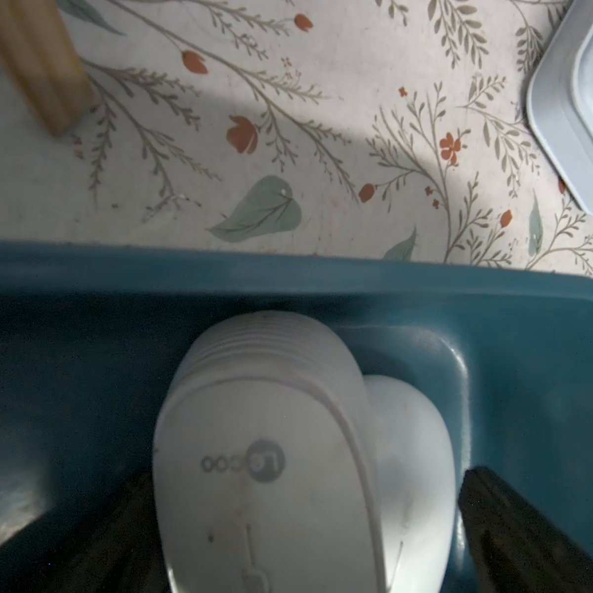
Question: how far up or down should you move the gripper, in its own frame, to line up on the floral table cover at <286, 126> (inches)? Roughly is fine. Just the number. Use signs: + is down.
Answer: -3

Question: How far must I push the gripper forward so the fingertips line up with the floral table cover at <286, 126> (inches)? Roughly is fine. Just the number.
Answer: 3

